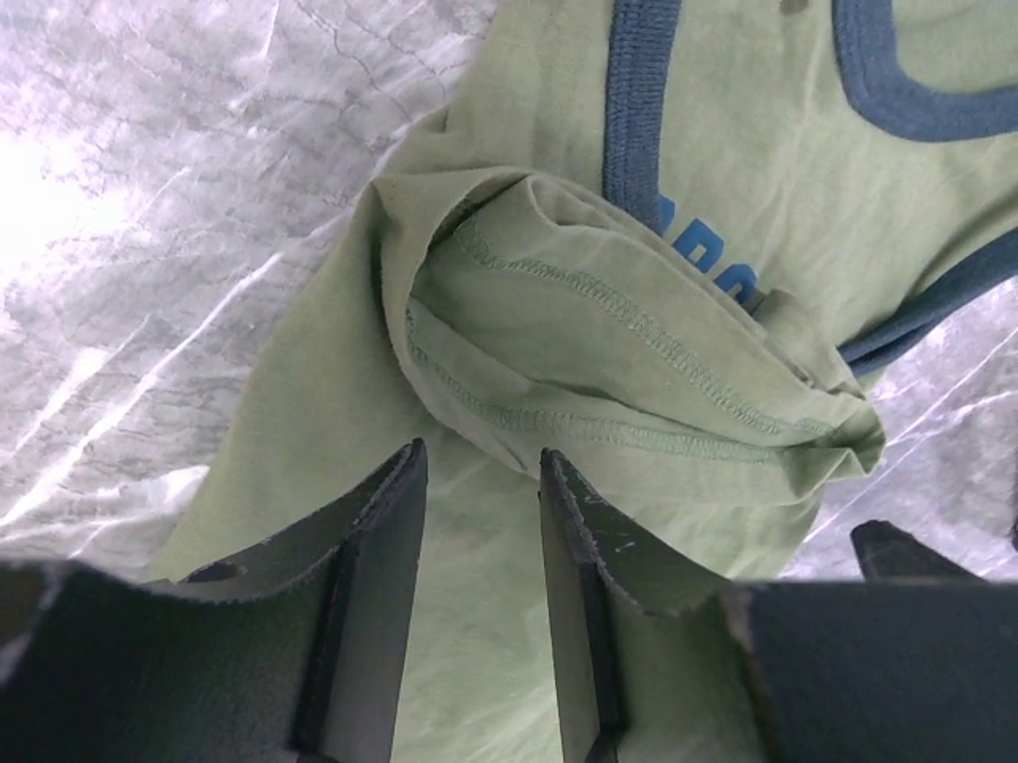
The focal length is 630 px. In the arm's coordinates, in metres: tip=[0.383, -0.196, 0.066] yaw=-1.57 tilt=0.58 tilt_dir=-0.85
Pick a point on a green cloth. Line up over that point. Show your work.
Green cloth: pixel (638, 364)
Spot straight below the gripper: (451, 417)
Offset right in the image ≈ 0.061 m
Offset up in the image ≈ 0.002 m
Image right, in the arm's axes = (cos(yaw), sin(yaw)) = (cos(-1.57), sin(-1.57)) = (0.001, -1.000)
Image up, in the arm's axes = (-sin(yaw), cos(yaw)) = (1.000, 0.001)
Move = offset right · image right + offset up · image up = 0.061 · (0.001, -1.000) + 0.002 · (1.000, 0.001) = (0.002, -0.061) m
Target = tip + move = (0.383, -0.196) + (0.002, -0.061) = (0.385, -0.257) m
Length of the move = √(0.002² + (-0.061)²) = 0.061 m
Lined up before the move (within 0.02 m)? 0.061 ≥ 0.02, so no
